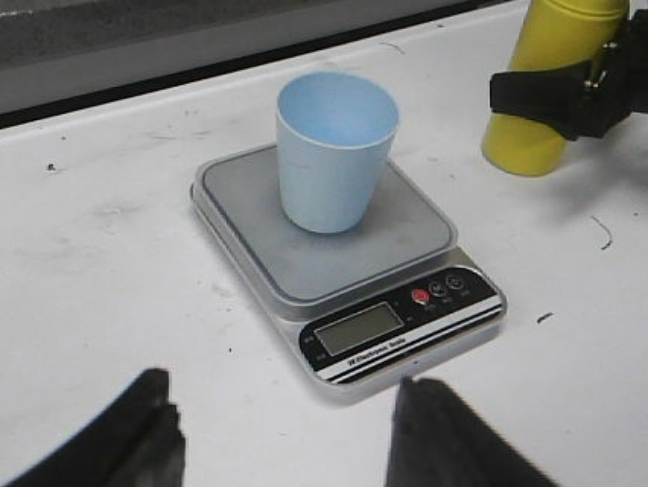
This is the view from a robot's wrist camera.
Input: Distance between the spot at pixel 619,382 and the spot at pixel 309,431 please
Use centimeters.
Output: Approx. 20.2 centimeters.
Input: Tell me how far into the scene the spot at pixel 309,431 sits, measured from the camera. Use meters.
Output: Approx. 0.426 meters.
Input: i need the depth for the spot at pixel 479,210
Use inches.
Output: Approx. 22.8 inches.
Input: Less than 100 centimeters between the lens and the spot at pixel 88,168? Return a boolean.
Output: True
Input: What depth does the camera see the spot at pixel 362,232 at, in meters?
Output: Approx. 0.494 meters.
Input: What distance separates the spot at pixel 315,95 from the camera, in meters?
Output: Approx. 0.472 meters.
